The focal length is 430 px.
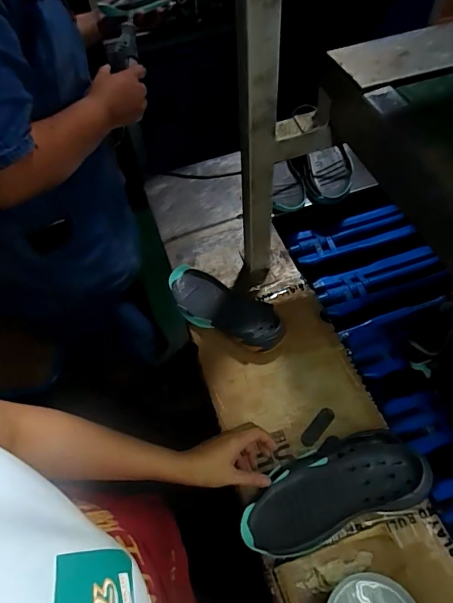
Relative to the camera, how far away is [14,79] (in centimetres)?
52.7

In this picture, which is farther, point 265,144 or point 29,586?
point 265,144

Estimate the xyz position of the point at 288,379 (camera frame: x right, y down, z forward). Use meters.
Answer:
(0.104, 0.132, 0.714)

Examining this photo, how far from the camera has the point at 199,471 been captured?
516 mm

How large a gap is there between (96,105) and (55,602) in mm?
655

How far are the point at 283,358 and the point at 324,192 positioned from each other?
1.309ft

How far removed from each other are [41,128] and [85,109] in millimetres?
99

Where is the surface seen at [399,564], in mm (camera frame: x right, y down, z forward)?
(228, 347, 556)

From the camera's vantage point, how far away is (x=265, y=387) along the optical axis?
712 millimetres

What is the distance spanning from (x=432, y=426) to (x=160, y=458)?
1.520ft

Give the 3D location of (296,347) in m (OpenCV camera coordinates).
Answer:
(0.124, 0.081, 0.748)

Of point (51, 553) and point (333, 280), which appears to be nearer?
point (51, 553)

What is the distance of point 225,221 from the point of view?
934 mm

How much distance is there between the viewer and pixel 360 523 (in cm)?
59.1

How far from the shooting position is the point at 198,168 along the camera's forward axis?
106.0 cm

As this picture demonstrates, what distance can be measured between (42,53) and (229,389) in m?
0.57

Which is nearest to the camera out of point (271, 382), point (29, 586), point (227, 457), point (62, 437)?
point (29, 586)

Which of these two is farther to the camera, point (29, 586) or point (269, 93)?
point (269, 93)

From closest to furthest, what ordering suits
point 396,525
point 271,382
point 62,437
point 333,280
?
point 62,437, point 396,525, point 271,382, point 333,280

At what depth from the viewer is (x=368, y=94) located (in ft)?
1.67

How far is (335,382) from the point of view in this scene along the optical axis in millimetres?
706

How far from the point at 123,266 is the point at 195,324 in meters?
0.21

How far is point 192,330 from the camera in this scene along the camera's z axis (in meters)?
0.78
